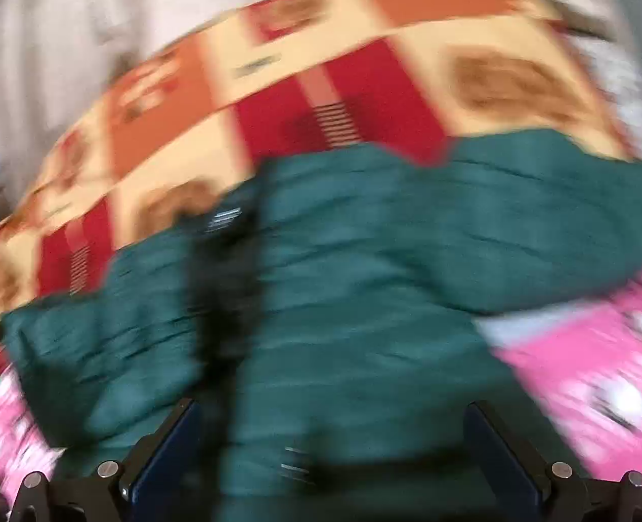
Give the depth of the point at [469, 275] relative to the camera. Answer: approx. 222 mm
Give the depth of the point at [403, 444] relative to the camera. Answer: approx. 137 mm
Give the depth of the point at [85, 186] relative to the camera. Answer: approx. 478 mm
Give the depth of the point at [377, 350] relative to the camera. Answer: approx. 219 mm
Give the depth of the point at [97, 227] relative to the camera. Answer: approx. 471 mm
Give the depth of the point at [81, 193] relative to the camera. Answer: approx. 481 mm
